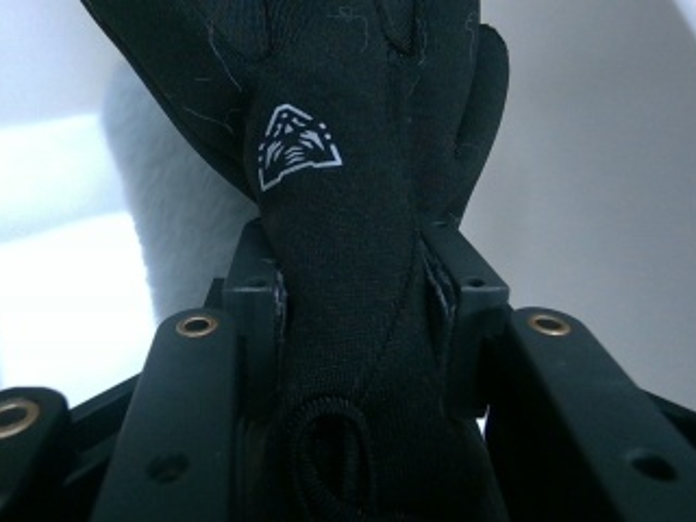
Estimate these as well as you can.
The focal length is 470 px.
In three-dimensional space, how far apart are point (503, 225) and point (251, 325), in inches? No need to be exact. approx. 8 in
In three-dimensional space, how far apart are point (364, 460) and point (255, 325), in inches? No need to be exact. approx. 1 in
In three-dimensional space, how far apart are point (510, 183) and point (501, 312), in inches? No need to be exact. approx. 8 in
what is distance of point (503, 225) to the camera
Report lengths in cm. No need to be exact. approx. 26 cm
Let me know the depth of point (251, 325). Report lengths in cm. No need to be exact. approx. 8 cm
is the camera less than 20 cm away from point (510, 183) no
